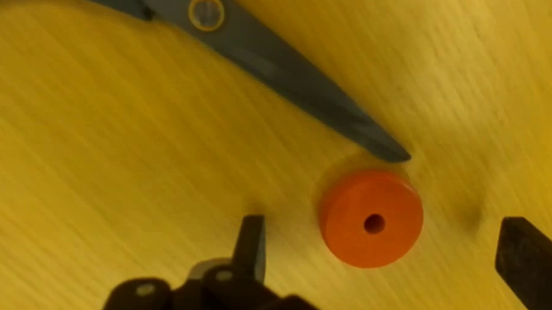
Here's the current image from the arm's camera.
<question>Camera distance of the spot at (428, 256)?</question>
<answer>Somewhere near 17.3 cm.</answer>
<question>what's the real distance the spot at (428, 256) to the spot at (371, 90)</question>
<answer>It comes to 7.2 cm.</answer>
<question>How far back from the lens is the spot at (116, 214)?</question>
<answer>Depth: 16.0 cm.</answer>
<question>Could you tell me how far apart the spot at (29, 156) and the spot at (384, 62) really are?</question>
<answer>I'd say 12.1 cm.</answer>
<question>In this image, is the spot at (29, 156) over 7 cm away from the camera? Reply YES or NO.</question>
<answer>YES.</answer>
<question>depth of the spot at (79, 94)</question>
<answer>Maybe 14.5 cm.</answer>
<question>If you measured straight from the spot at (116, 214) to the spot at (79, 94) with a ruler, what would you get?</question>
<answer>I'd say 4.3 cm.</answer>
